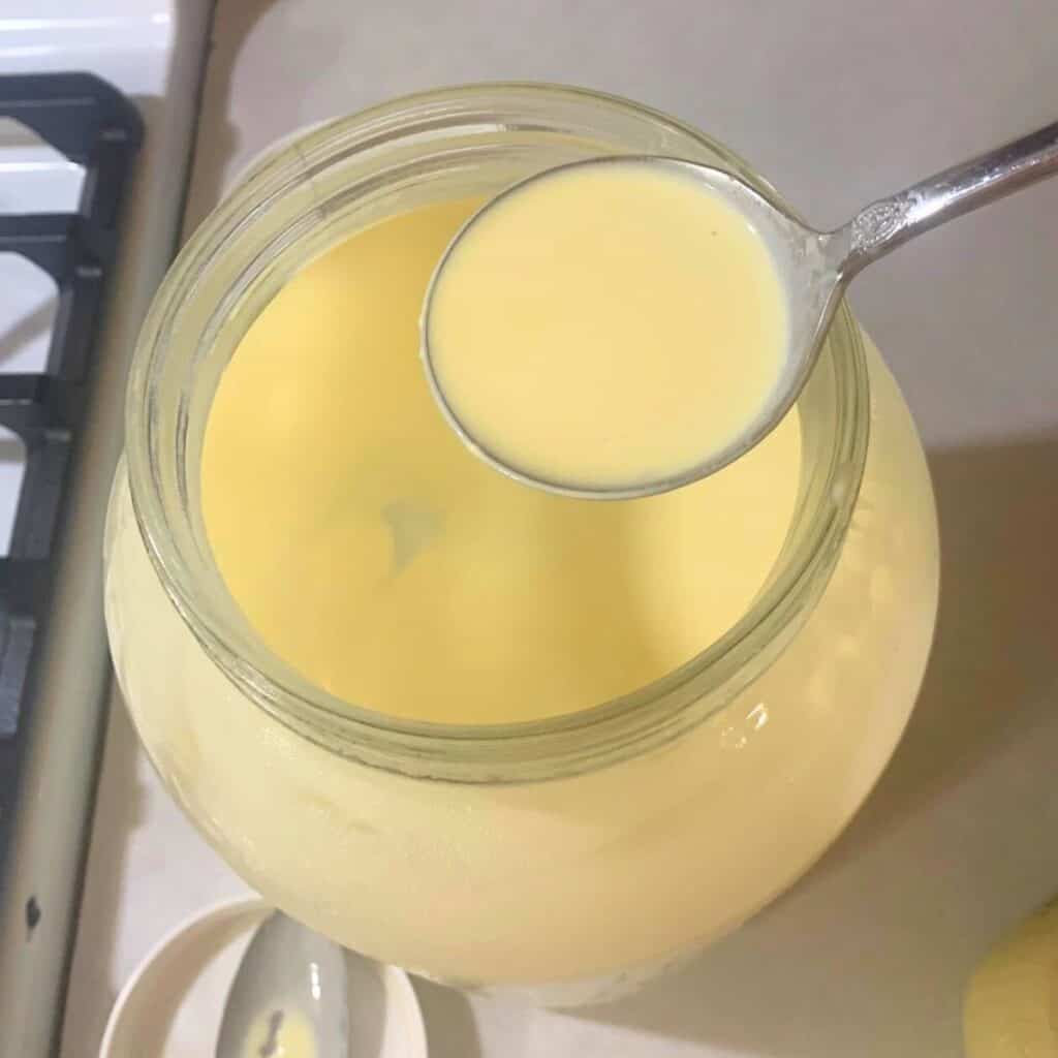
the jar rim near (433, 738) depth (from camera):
24.3 centimetres
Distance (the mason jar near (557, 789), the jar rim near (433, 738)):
2.2 centimetres
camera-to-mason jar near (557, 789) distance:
25.5 centimetres
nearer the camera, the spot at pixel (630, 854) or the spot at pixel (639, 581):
the spot at pixel (630, 854)
